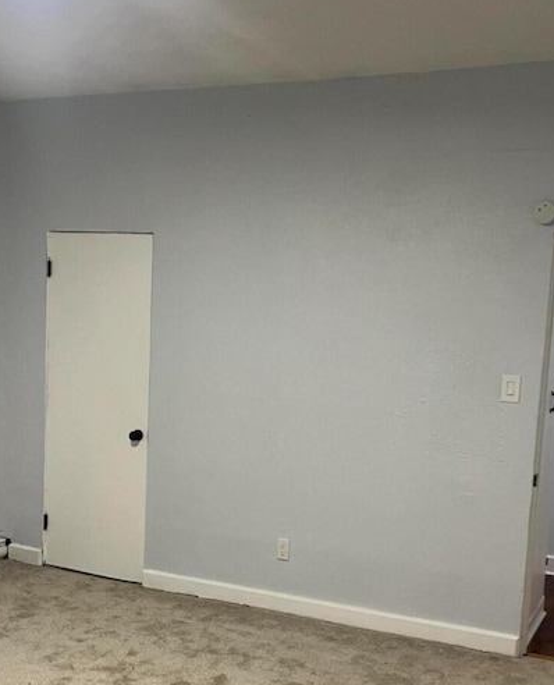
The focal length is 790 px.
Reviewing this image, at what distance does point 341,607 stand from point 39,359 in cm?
217

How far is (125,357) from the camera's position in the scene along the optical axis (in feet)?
14.0

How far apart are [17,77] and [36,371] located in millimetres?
1566

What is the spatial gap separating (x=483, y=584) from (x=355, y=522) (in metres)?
0.65

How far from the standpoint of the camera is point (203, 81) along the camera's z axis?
391 centimetres

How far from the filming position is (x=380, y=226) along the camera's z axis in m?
3.67

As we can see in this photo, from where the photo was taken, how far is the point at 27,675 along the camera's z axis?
10.3 ft

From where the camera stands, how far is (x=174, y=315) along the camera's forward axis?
4141 millimetres

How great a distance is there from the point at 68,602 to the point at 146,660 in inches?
32.4

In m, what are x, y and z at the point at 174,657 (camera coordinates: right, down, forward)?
(-0.44, 1.35, 3.34)

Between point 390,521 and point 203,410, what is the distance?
1.11m

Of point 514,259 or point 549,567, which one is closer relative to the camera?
point 514,259

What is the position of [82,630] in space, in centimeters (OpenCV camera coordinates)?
(-89, 133, 361)

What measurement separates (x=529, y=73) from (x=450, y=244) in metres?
0.77

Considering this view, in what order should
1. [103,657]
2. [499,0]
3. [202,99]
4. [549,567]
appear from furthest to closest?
[549,567] > [202,99] > [103,657] > [499,0]

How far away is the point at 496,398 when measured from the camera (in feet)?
11.4

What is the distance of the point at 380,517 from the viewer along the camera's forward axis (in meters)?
3.68

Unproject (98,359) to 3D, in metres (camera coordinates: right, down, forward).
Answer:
(-0.97, 0.10, 4.34)

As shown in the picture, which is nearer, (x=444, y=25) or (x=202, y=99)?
(x=444, y=25)

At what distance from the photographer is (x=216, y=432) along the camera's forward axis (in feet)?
13.3

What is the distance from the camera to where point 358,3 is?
275 cm

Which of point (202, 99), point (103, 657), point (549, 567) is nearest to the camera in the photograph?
point (103, 657)

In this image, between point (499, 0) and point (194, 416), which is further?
point (194, 416)
